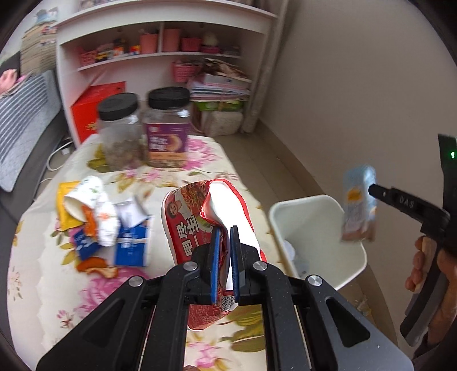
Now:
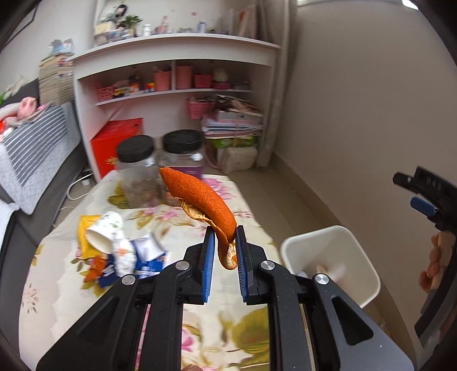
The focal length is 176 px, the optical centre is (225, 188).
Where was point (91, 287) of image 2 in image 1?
[72, 261]
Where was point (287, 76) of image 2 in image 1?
[280, 45]
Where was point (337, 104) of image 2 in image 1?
[330, 78]
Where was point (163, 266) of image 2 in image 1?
[146, 231]
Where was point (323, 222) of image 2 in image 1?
[306, 190]
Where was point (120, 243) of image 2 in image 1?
[102, 206]
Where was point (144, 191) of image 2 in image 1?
[126, 152]
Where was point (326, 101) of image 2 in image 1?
[319, 73]
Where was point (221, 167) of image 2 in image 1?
[204, 131]
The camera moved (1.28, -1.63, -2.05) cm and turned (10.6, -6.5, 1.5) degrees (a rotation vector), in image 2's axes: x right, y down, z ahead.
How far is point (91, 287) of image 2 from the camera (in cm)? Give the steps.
Match in image 1: (72, 261)
Lens distortion: too large to triangulate
Depth ≈ 22.4 cm
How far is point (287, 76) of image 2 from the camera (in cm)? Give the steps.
Match in image 1: (280, 45)
Lens distortion: too large to triangulate
Depth ≈ 80.9 cm
